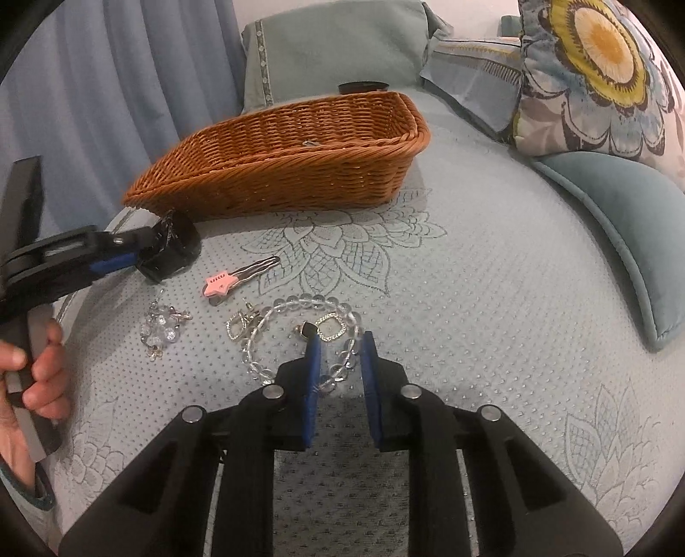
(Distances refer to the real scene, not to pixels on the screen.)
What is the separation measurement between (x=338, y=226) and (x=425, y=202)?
0.076 meters

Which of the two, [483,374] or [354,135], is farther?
[354,135]

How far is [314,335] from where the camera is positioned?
4.86 inches

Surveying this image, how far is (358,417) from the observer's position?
0.339 ft

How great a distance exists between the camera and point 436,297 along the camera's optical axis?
0.140m

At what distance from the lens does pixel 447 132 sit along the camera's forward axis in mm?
341

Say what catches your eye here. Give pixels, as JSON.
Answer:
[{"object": "clear bead bracelet", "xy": [300, 339]}]

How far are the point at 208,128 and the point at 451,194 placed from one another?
32.3 cm

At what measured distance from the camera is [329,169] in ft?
0.519

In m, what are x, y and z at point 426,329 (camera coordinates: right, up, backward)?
(0.043, -0.026, -0.128)

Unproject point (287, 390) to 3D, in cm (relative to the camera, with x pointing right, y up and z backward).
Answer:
(-1.7, -3.6, -7.8)

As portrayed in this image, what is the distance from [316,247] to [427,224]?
0.082 meters

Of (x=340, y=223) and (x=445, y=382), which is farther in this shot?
(x=340, y=223)

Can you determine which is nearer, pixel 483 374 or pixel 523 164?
pixel 483 374

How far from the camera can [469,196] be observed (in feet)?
0.676

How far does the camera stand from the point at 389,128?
25.2cm

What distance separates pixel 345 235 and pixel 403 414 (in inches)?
5.31

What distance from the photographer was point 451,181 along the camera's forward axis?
8.88 inches
